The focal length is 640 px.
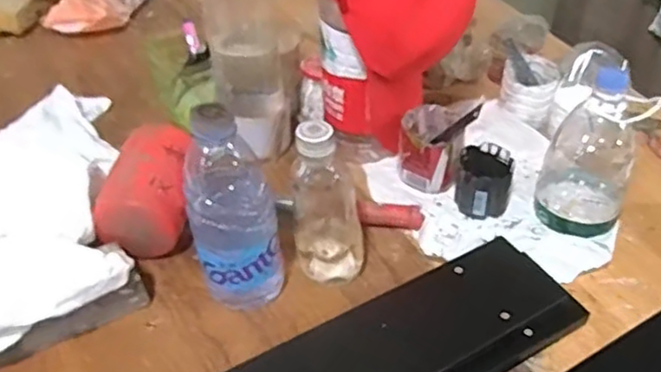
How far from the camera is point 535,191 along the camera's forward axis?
72.6 cm

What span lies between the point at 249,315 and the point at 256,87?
0.268m

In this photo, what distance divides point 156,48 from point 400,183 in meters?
0.326

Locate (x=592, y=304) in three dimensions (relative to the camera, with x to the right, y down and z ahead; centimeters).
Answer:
(26.3, 11.7, 59.9)

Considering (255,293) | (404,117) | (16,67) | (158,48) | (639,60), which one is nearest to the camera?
(255,293)

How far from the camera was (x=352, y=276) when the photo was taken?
0.641m

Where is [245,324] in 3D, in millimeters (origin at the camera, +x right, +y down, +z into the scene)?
(-73, 129, 605)

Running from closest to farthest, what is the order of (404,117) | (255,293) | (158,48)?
1. (255,293)
2. (404,117)
3. (158,48)

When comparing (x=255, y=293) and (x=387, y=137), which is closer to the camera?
(x=255, y=293)

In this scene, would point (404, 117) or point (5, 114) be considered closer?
point (404, 117)

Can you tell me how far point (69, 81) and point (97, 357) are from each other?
1.540ft

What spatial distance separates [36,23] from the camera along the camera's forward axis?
3.362 feet

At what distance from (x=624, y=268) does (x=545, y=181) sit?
0.451 feet

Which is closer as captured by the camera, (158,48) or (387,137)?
(387,137)

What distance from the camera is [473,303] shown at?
1.842 ft

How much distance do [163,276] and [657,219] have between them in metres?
0.536

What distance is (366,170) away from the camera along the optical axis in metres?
0.774

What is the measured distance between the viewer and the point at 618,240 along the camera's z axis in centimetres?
67.0

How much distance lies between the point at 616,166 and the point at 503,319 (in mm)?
219

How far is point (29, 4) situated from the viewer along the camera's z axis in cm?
102.2

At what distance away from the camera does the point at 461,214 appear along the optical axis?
708 mm

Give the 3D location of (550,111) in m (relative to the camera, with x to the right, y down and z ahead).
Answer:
(0.282, -0.096, 0.802)

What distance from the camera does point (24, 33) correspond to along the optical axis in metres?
1.019
